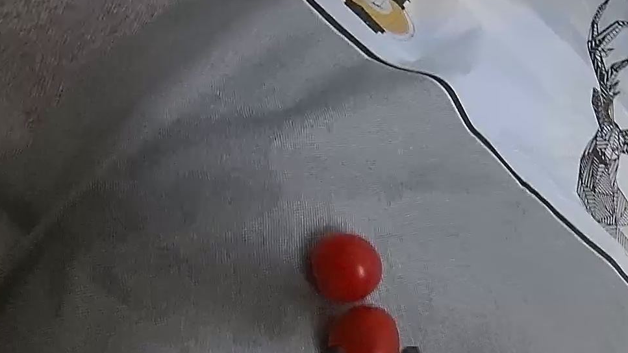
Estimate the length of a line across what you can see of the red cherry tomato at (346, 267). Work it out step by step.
Physical size ≈ 3.1 cm
Edge pixels: (311, 267), (381, 267)
Size in pixels = 381 − 311 = 70 px
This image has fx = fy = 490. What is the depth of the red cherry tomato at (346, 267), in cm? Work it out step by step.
Distance from the camera = focal length × physical size / size in pixels = 490 × 3.1 / 70 = 21.7 cm
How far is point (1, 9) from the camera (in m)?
0.062
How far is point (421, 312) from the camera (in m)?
0.249
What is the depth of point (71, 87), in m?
0.098
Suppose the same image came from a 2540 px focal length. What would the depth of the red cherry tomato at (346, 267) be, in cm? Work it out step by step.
Distance from the camera = focal length × physical size / size in pixels = 2540 × 3.1 / 70 = 112.5 cm
